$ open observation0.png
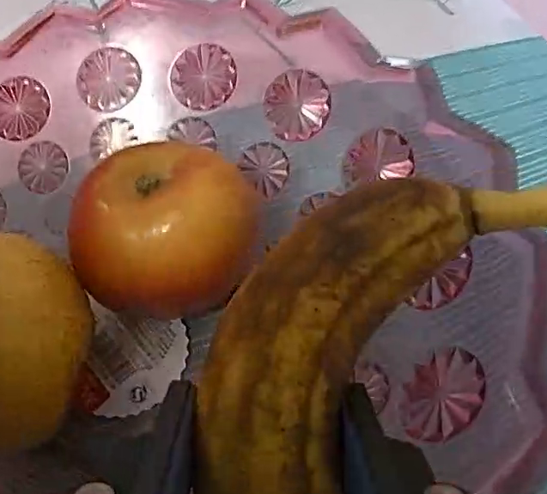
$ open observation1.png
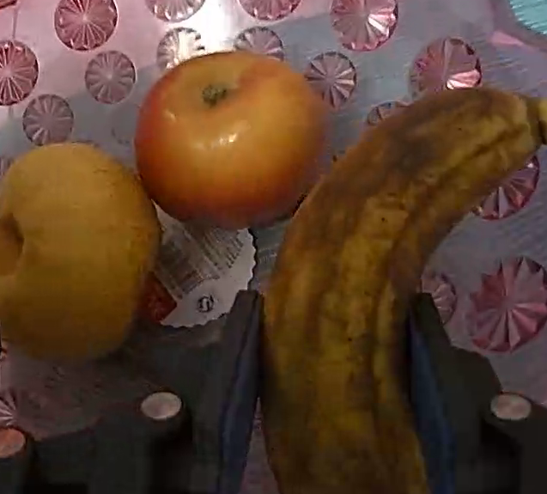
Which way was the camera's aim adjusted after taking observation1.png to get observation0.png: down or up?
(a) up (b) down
a

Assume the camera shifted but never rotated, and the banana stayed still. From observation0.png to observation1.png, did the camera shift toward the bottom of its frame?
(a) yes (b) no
a

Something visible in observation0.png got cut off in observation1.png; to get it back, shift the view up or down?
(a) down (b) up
b

